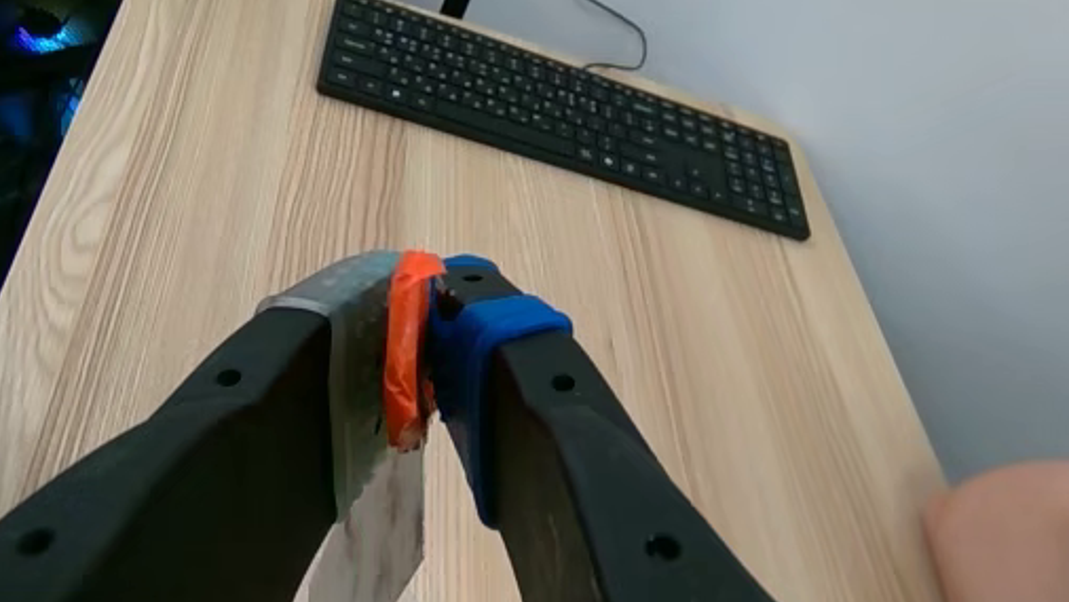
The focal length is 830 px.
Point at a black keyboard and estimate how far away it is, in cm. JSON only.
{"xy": [406, 64], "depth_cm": 61.1}
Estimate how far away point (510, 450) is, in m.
0.10
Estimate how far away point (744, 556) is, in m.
0.46
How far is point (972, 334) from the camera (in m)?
0.75
